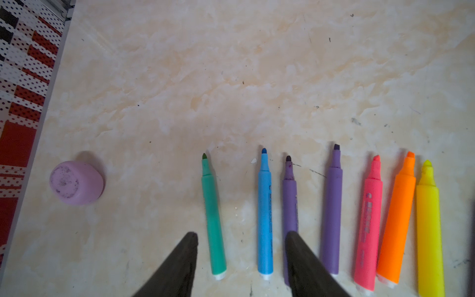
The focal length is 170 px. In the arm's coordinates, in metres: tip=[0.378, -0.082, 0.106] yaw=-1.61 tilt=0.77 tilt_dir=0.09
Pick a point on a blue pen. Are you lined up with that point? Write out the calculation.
Blue pen: pixel (264, 203)
Spot straight below the gripper: (250, 222)
Error right in the picture ≈ 0.016 m
Error up in the picture ≈ 0.019 m
Picture right, in the arm's axes = (cos(yaw), sin(yaw)) = (cos(-1.61), sin(-1.61)) = (-0.039, -0.999)
Picture up, in the arm's axes = (-sin(yaw), cos(yaw)) = (0.999, -0.039)
Move = error right · picture right + error up · picture up = 0.016 · (-0.039, -0.999) + 0.019 · (0.999, -0.039) = (0.018, -0.017) m
Goal = tip + move = (0.378, -0.082) + (0.018, -0.017) = (0.396, -0.099) m
Distance to move = √(0.018² + (-0.017)²) = 0.025 m
Lined up (within 0.02 m)? 0.025 ≥ 0.02, so no
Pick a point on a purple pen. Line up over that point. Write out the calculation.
Purple pen: pixel (332, 211)
Spot straight below the gripper: (250, 222)
Error right in the picture ≈ 0.083 m
Error up in the picture ≈ 0.011 m
Picture right, in the arm's axes = (cos(yaw), sin(yaw)) = (cos(-1.61), sin(-1.61)) = (-0.039, -0.999)
Picture up, in the arm's axes = (-sin(yaw), cos(yaw)) = (0.999, -0.039)
Move = error right · picture right + error up · picture up = 0.083 · (-0.039, -0.999) + 0.011 · (0.999, -0.039) = (0.008, -0.083) m
Goal = tip + move = (0.378, -0.082) + (0.008, -0.083) = (0.386, -0.165) m
Distance to move = √(0.008² + (-0.083)²) = 0.083 m
Lined up already (within 0.02 m)? 0.083 ≥ 0.02, so no
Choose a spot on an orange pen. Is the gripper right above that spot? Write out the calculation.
Orange pen: pixel (388, 271)
Spot straight below the gripper: (250, 222)
Error right in the picture ≈ 0.125 m
Error up in the picture ≈ -0.037 m
Picture right, in the arm's axes = (cos(yaw), sin(yaw)) = (cos(-1.61), sin(-1.61)) = (-0.039, -0.999)
Picture up, in the arm's axes = (-sin(yaw), cos(yaw)) = (0.999, -0.039)
Move = error right · picture right + error up · picture up = 0.125 · (-0.039, -0.999) + (-0.037) · (0.999, -0.039) = (-0.042, -0.123) m
Goal = tip + move = (0.378, -0.082) + (-0.042, -0.123) = (0.336, -0.205) m
Distance to move = √((-0.042)² + (-0.123)²) = 0.130 m
Lined up (within 0.02 m)? 0.130 ≥ 0.02, so no
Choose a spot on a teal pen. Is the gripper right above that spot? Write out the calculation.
Teal pen: pixel (213, 224)
Spot straight below the gripper: (250, 222)
Error right in the picture ≈ -0.040 m
Error up in the picture ≈ -0.002 m
Picture right, in the arm's axes = (cos(yaw), sin(yaw)) = (cos(-1.61), sin(-1.61)) = (-0.039, -0.999)
Picture up, in the arm's axes = (-sin(yaw), cos(yaw)) = (0.999, -0.039)
Move = error right · picture right + error up · picture up = -0.040 · (-0.039, -0.999) + (-0.002) · (0.999, -0.039) = (0.000, 0.040) m
Goal = tip + move = (0.378, -0.082) + (0.000, 0.040) = (0.378, -0.042) m
Distance to move = √(0.000² + 0.040²) = 0.040 m
Lined up (within 0.02 m)? 0.040 ≥ 0.02, so no
